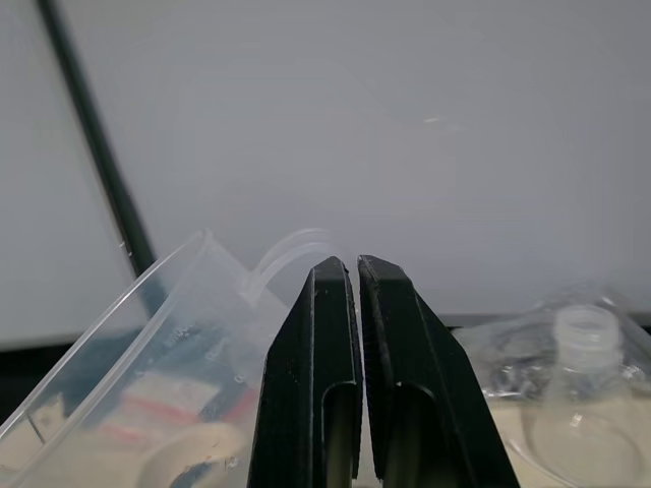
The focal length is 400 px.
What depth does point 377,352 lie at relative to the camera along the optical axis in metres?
0.066

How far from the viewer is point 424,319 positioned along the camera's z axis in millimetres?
69

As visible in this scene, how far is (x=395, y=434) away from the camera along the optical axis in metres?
0.063

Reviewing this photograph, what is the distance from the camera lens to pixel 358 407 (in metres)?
0.062

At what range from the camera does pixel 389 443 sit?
64mm

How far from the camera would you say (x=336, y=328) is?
0.218 feet
